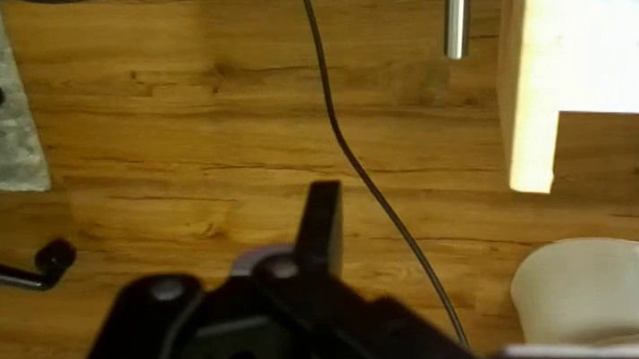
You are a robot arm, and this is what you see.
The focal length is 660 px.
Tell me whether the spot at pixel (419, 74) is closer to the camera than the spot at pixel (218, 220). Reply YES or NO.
YES
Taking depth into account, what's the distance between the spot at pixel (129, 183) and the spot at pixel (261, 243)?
0.29 m
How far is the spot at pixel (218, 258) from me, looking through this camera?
1.45 m
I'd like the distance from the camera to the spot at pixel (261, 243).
1.40 m
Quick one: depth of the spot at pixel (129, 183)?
1.38 m
